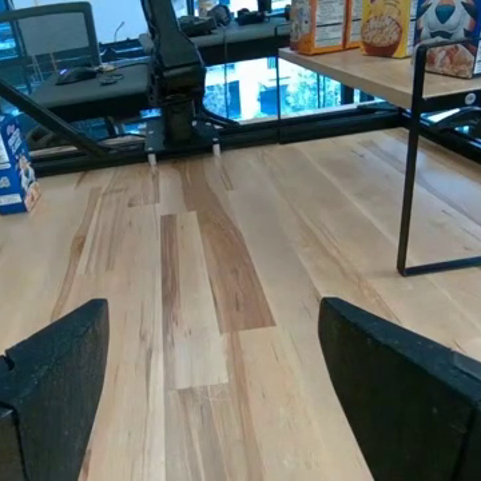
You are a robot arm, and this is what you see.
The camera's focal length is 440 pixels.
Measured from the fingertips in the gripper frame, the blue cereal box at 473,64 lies 20.5 centimetres to the right, 6.6 centimetres up and 24.6 centimetres forward.
